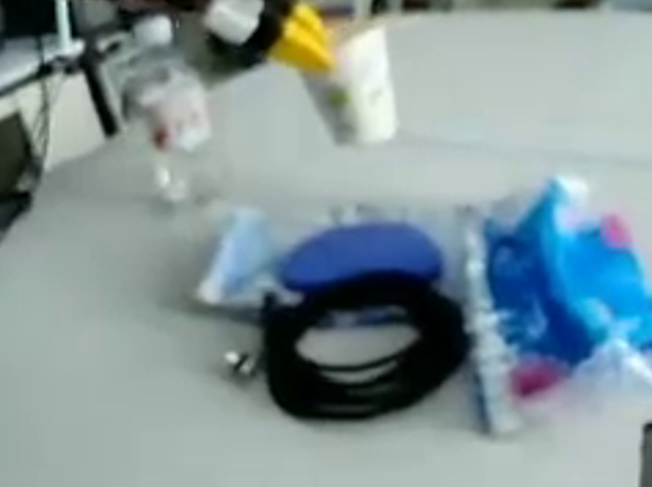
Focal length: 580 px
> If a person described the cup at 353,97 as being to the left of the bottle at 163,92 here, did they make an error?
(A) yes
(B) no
(A) yes
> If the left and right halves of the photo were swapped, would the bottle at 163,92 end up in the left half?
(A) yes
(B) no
(B) no
